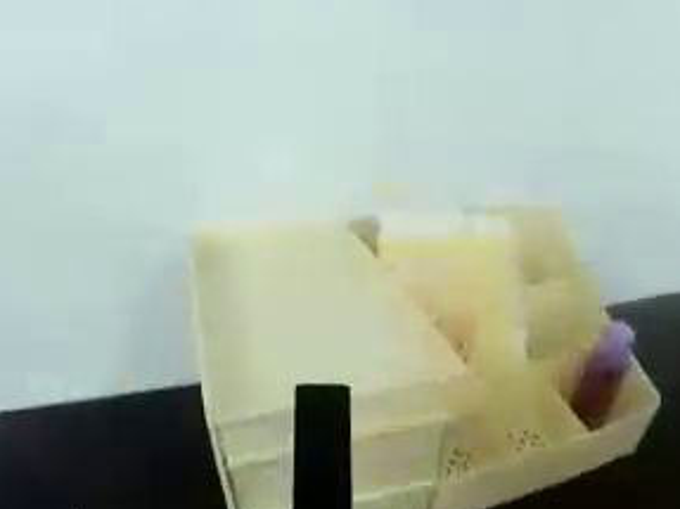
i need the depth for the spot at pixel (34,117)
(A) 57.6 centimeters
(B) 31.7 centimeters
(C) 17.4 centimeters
B
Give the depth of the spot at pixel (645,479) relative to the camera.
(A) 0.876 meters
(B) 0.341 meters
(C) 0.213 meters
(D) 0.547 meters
B
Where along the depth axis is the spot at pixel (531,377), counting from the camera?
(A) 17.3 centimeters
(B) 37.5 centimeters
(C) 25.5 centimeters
B
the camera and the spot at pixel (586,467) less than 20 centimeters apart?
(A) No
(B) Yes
A
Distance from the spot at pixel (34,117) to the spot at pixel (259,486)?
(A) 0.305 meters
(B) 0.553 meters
A
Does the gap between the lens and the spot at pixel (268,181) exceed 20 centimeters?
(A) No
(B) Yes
B
